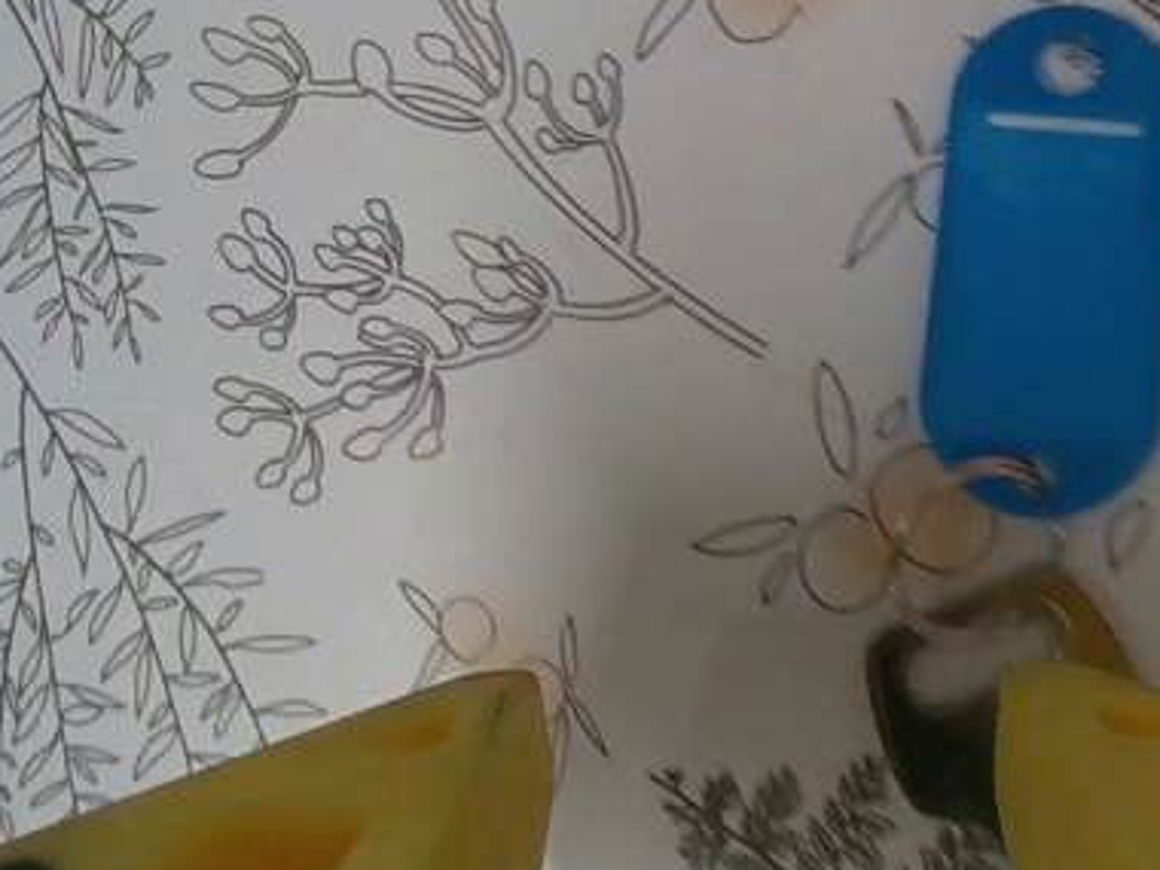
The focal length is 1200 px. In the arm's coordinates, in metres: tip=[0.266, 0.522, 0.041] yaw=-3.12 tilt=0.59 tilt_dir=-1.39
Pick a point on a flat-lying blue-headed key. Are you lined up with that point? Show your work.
Flat-lying blue-headed key: pixel (1054, 254)
Going straight down, the gripper lands at: (792, 668)
Gap right in the image ≈ 0.026 m
Gap up in the image ≈ 0.038 m
Image right, in the arm's axes = (cos(yaw), sin(yaw)) = (cos(-3.12), sin(-3.12)) = (-1.000, -0.022)
Image up, in the arm's axes = (-sin(yaw), cos(yaw)) = (0.022, -1.000)
Move = gap right × image right + gap up × image up = 0.026 × (-1.000, -0.022) + 0.038 × (0.022, -1.000) = (-0.025, -0.039) m
New position = tip + move = (0.266, 0.522) + (-0.025, -0.039) = (0.241, 0.483) m
Length of the move = √((-0.025)² + (-0.039)²) = 0.046 m
Lined up (within 0.02 m)? 0.046 ≥ 0.02, so no
